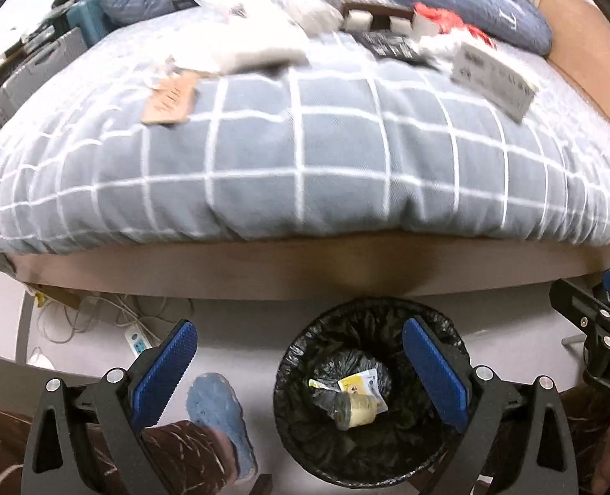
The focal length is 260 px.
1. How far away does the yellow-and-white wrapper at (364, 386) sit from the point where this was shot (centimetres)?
49.2 centimetres
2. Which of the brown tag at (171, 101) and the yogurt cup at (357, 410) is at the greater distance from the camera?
the yogurt cup
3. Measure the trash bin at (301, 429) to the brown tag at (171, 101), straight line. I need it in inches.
15.7 inches
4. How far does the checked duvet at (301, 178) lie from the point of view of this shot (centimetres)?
12.9 centimetres
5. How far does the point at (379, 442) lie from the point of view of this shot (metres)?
0.335 metres
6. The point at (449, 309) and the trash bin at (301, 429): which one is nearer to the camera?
the trash bin at (301, 429)
